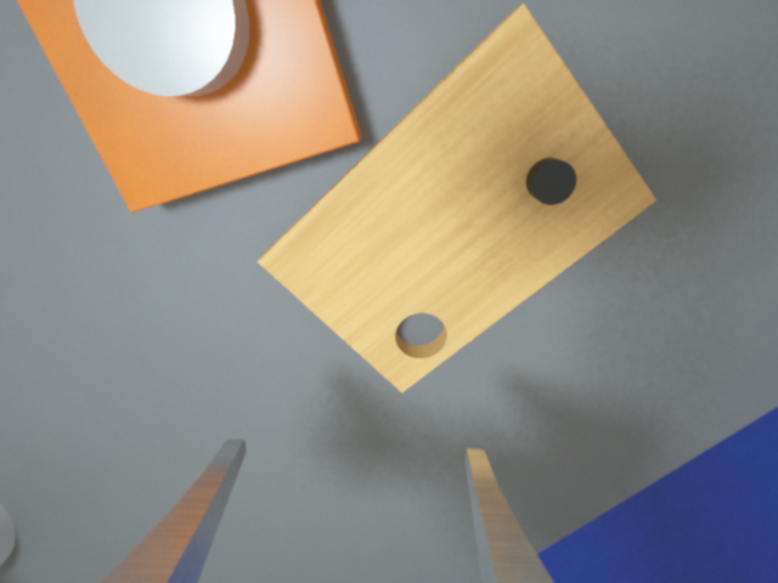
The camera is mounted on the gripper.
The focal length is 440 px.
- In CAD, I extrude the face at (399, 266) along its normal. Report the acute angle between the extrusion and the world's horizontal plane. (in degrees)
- about 90°
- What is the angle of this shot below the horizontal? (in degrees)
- about 67°
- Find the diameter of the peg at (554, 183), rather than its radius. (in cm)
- about 1.6 centimetres
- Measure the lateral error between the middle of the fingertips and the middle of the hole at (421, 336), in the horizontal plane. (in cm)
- about 2.4 centimetres
